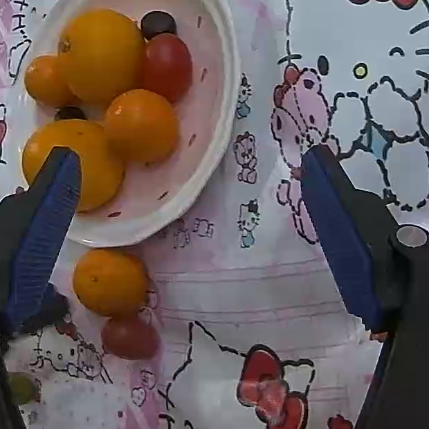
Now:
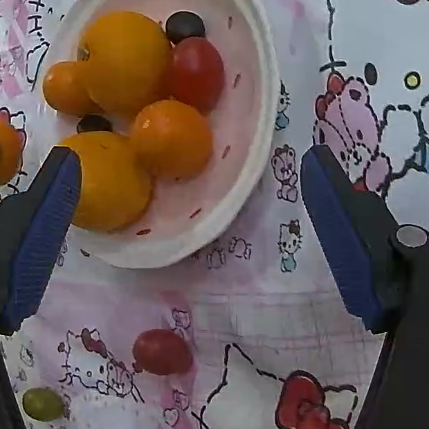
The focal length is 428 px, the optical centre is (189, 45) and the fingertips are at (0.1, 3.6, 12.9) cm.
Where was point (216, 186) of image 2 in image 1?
[182, 170]
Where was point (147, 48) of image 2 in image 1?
[123, 44]
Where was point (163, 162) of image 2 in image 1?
[134, 149]
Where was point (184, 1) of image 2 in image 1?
[158, 2]
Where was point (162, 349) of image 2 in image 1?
[130, 333]
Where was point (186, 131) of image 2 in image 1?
[156, 119]
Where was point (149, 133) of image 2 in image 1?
[121, 120]
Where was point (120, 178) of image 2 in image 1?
[93, 163]
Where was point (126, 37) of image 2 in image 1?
[103, 34]
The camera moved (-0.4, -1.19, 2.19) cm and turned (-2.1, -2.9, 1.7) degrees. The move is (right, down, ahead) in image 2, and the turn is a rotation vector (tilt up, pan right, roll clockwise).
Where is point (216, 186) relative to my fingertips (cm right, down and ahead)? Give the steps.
Same point in image 1: (182, 170)
Lens distortion: small
Corrected for the turn = (182, 170) rotated by (2.1, 2.9, -1.7) degrees = (207, 153)
Shift in y = 153 - 186 = -33 px
Pixels from centre = 153 - 45 = 108 px
Depth = (focal length · move down - pixels from centre · move ahead) / shift = (428 · (-1.19) - 108 · 2.19) / (-33) = (-509.32 - 236.52) / (-33) = -745.84 / (-33) = 22.6 cm
Right of the camera ≈ 1.5 cm
Down from the camera ≈ 7.7 cm
From the fingertips = (right, down, depth) - fingertips = (1.5, 7.7, 22.6) - (0.1, 3.6, 12.9) = (1.4, 4.1, 9.7) cm
Between the fingers? no
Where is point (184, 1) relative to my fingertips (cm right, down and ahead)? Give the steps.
Same point in image 1: (158, 2)
Lens distortion: small
Corrected for the turn = (158, 2) rotated by (2.1, 2.9, -1.7) degrees = (178, -13)
Shift in y = -13 - 1 = -14 px
Pixels from centre = -13 - 45 = -58 px
Depth = (focal length · move down - pixels from centre · move ahead) / shift = (428 · (-1.19) - (-58) · 2.19) / (-14) = (-509.32 - (-127.02)) / (-14) = -382.3 / (-14) = 27.3 cm
Right of the camera = (x - centre x) · depth / focal length = (184 - 189) · 27.3 / 428 = -0.3 cm
Down from the camera = (y - centre y) · depth / focal length = (1 - 45) · 27.3 / 428 = -2.8 cm
From the fingertips = (right, down, depth) - fingertips = (-0.3, -2.8, 27.3) - (0.1, 3.6, 12.9) = (-0.4, -6.4, 14.4) cm
Between the fingers? no
